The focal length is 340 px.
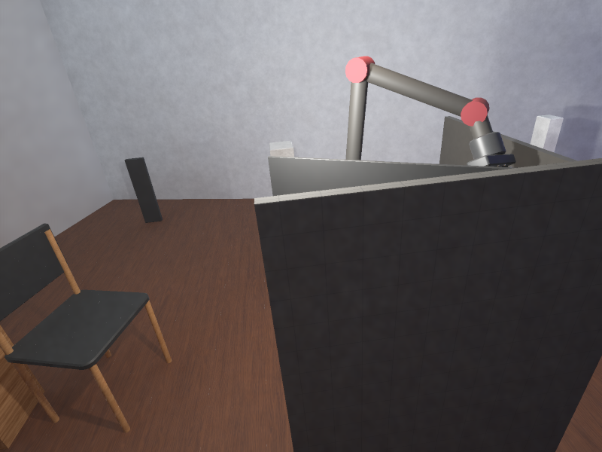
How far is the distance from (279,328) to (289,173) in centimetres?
43.1

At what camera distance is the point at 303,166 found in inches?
32.61

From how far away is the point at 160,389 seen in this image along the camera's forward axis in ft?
5.60

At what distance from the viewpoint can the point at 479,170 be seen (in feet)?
2.21

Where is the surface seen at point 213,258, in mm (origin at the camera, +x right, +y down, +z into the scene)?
(-718, 268, 2758)

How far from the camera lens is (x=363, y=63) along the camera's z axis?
0.83m

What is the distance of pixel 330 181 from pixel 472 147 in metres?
0.37

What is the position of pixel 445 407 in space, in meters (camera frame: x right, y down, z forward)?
(0.296, 0.372, 0.689)

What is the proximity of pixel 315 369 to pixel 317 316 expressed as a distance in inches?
4.87

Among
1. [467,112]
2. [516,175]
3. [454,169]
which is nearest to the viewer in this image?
[516,175]

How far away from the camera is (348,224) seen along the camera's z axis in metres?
0.47

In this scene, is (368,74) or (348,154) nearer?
(368,74)

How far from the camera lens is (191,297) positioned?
2.34m

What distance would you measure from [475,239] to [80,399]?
200.2 centimetres

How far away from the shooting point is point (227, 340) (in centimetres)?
195.9

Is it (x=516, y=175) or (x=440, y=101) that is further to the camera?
(x=440, y=101)

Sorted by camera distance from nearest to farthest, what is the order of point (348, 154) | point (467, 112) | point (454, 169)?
point (454, 169) → point (467, 112) → point (348, 154)

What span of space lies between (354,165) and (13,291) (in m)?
1.52

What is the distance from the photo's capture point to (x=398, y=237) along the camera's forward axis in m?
0.48

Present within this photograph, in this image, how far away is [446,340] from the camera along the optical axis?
23.49 inches

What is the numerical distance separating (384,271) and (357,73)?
567mm

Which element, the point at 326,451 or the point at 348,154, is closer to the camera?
the point at 326,451

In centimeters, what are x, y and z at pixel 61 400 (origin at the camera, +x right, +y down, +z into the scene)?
(-120.8, 87.8, 169.8)
